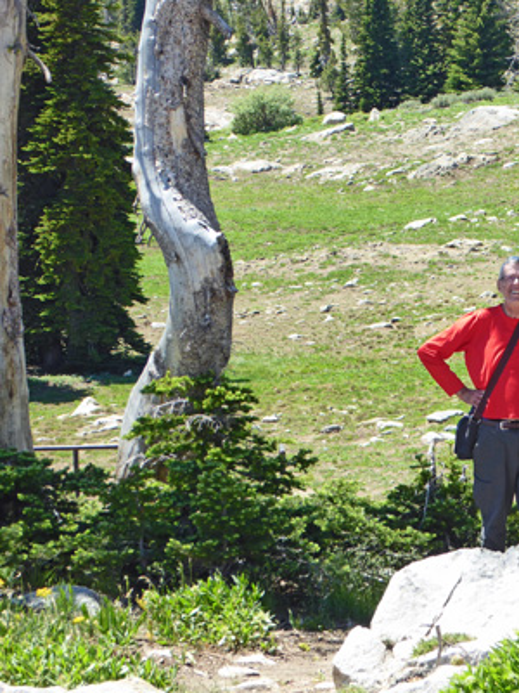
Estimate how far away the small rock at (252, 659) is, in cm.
1205.5
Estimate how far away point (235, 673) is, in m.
11.422
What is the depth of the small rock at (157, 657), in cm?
1141.8
